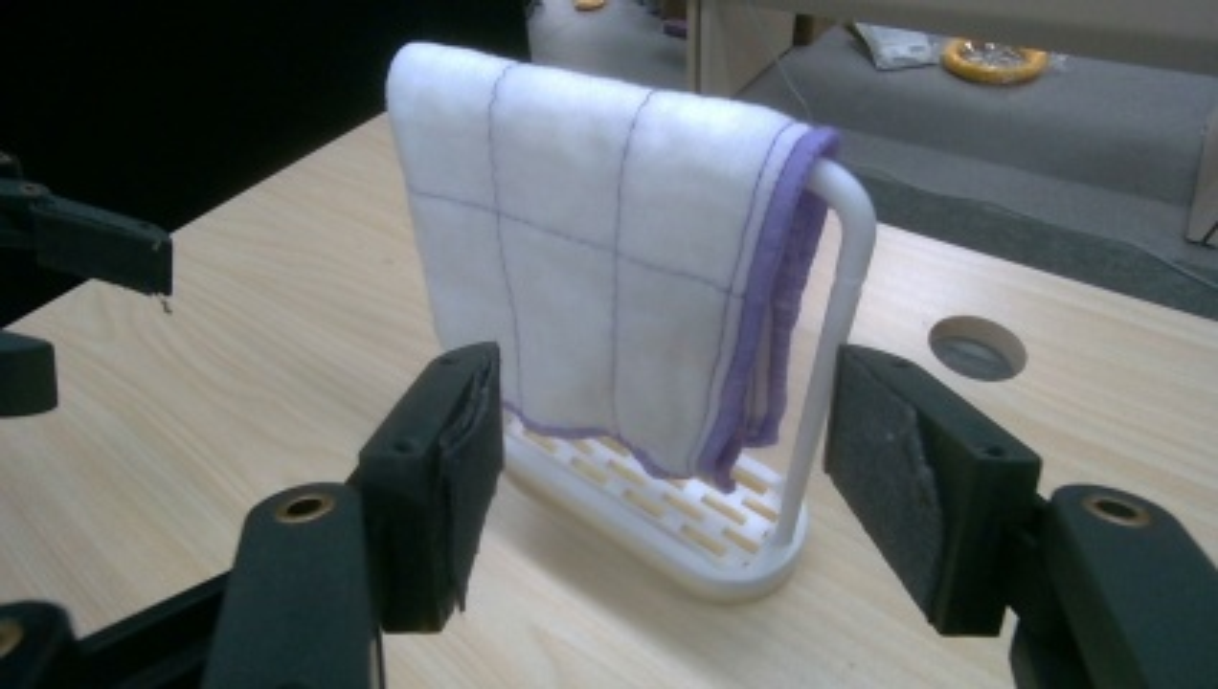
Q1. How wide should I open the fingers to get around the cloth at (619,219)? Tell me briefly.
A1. 124mm, roughly.

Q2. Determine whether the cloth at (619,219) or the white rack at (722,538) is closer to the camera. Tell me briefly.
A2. Looks like the cloth.

